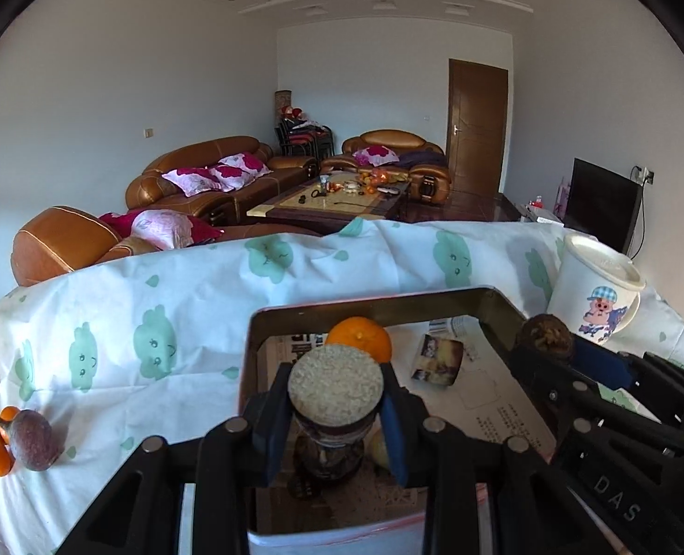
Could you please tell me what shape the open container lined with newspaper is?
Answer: Rectangular with rounded corners
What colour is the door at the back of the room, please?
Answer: Brown
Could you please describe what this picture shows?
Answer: A black gripper holds an object with a pale, speckled round top over a newspaper-lined tin on a patterned cloth, with a living room of brown sofas, a low table and a television behind it.
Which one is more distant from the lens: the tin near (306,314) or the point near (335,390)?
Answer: tin
